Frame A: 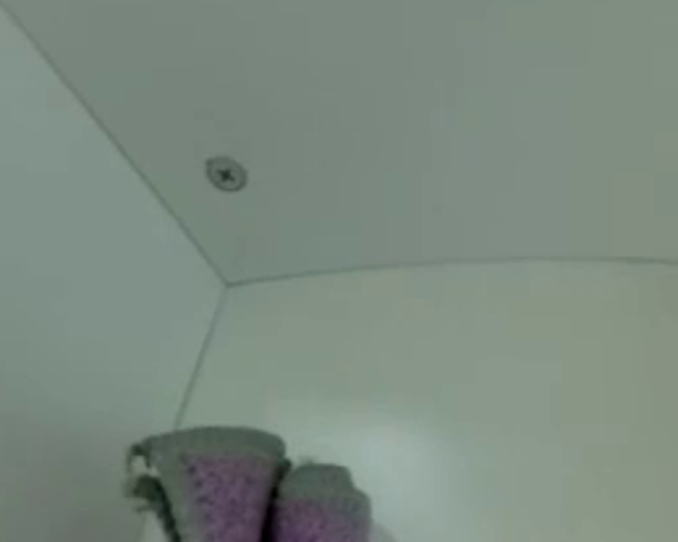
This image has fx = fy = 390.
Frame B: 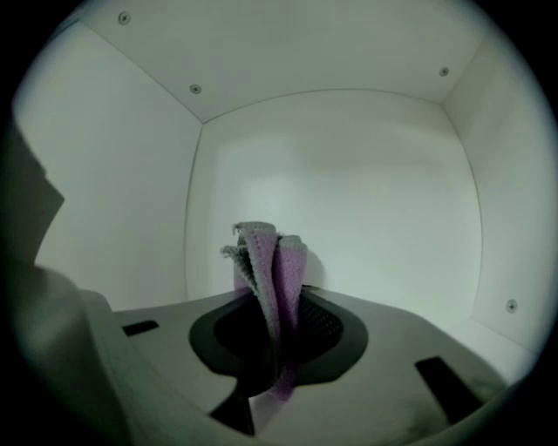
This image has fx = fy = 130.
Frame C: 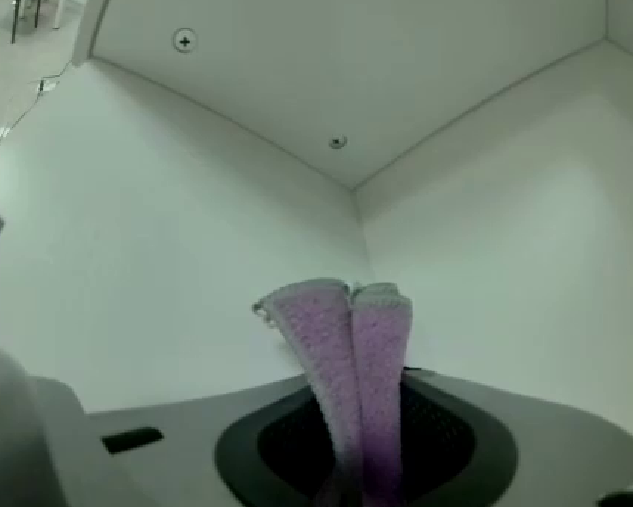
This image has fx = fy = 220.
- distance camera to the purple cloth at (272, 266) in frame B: 9 cm
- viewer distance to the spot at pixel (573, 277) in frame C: 8 cm
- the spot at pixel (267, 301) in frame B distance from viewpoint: 8 cm
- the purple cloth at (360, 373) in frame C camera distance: 8 cm
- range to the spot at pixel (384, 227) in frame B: 10 cm
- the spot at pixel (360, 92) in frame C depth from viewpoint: 14 cm
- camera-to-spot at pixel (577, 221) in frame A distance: 14 cm
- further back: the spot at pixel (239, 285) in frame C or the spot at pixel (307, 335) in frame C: The spot at pixel (239, 285) in frame C
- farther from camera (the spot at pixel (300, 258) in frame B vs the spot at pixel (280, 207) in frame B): The spot at pixel (280, 207) in frame B
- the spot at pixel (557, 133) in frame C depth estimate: 9 cm
